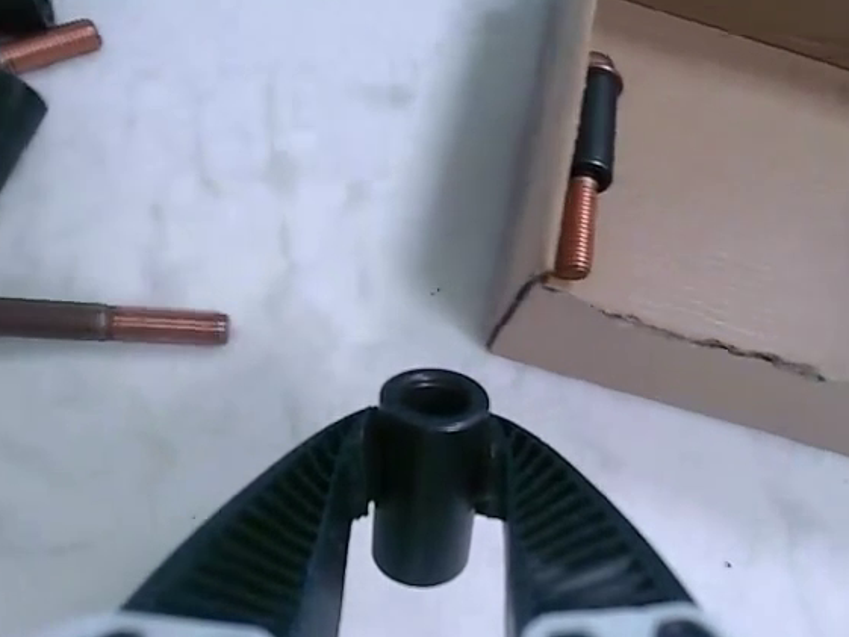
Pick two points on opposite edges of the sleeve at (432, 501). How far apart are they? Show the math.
Actual size: about 4.1 cm
Endpoints: (432, 369), (432, 586)
Size in pixels = 586 - 369 = 217 px
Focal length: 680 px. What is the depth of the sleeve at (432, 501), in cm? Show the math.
Distance = focal length * actual size / size in pixels = 680 * 4.1 / 217 = 12.8 cm
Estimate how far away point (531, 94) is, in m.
0.231
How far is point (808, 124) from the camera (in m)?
0.244
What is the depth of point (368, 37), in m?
0.228
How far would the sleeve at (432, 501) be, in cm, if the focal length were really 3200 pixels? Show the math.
Distance = focal length * actual size / size in pixels = 3200 * 4.1 / 217 = 60.5 cm
